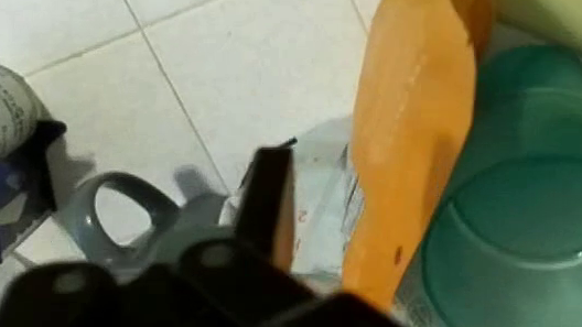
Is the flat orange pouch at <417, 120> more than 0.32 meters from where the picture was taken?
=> no
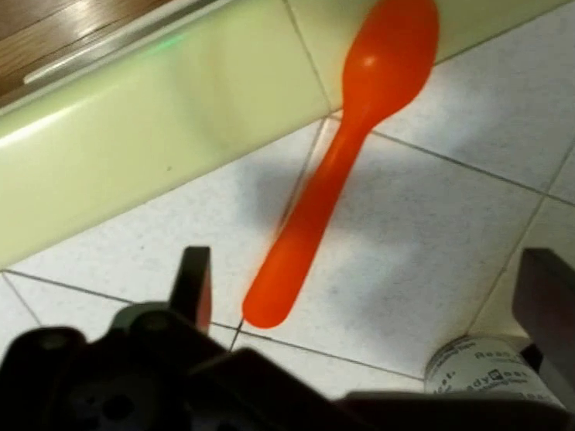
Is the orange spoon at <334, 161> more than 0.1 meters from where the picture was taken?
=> yes
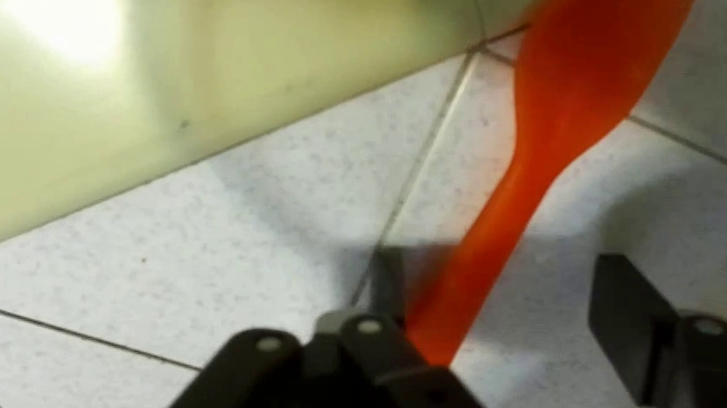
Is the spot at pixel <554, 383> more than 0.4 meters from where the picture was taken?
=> no
